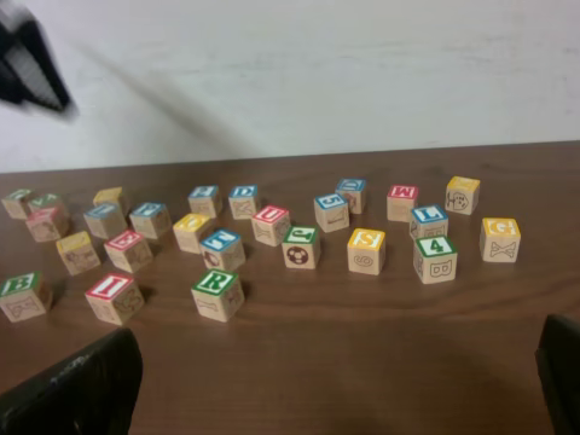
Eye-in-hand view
<question>What width must the gripper clear to close on the block at column 115, row 297 in cm?</question>
<answer>4.5cm</answer>
<question>Could you estimate how far the cube at column 435, row 254 is from the camera in cm?</question>
<answer>33.8cm</answer>
<question>If I'm looking through this camera, how far away is the block at column 115, row 297 in cm?</question>
<answer>32.7cm</answer>
